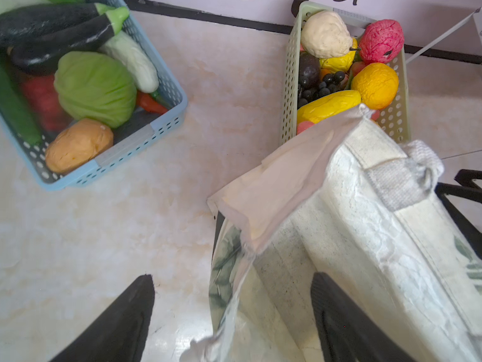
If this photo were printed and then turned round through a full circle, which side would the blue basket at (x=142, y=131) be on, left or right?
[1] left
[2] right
1
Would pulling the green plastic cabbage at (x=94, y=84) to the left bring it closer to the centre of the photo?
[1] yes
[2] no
2
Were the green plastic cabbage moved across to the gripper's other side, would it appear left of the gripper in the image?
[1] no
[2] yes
1
